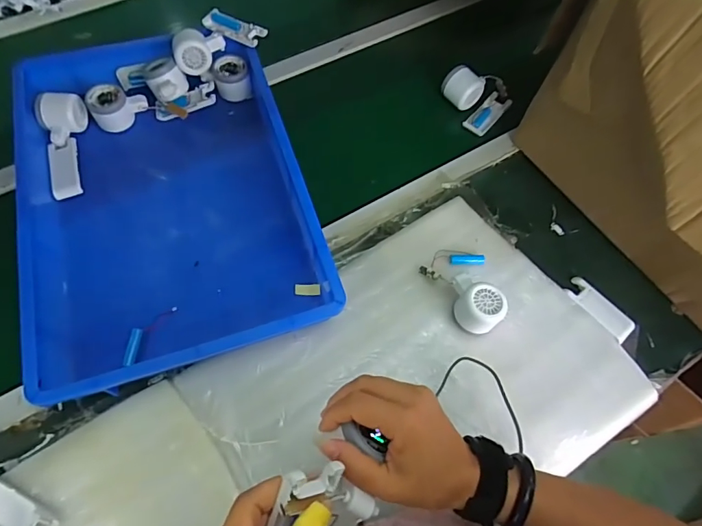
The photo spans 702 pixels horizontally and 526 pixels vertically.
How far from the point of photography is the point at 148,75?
721 mm

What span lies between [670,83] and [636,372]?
1.182 feet

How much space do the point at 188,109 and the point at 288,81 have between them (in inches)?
8.05

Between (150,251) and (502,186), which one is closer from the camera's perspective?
(150,251)

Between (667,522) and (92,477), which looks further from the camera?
(92,477)

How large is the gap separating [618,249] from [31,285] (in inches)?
31.34

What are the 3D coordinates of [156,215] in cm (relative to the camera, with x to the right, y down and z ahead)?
(-28.6, -7.0, 65.5)

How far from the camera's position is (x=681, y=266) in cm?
55.2

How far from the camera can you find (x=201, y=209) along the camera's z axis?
0.671 meters

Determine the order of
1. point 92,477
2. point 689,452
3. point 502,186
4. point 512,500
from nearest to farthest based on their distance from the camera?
point 512,500, point 92,477, point 502,186, point 689,452

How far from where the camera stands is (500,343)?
0.594m

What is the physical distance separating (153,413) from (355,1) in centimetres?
86.3

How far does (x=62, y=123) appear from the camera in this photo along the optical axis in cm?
68.0

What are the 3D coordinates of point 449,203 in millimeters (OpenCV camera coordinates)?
(154, -93, 698)

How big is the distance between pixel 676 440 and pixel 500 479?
1188 millimetres

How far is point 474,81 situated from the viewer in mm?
758

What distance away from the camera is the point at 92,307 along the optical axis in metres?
0.569

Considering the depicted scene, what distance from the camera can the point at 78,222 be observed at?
631 millimetres

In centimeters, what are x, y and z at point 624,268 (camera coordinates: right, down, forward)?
(40.4, 0.8, 65.9)

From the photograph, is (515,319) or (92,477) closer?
(92,477)

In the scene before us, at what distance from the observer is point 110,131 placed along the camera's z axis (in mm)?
712

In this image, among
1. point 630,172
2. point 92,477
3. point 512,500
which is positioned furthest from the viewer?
point 630,172

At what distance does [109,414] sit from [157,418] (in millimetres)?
58
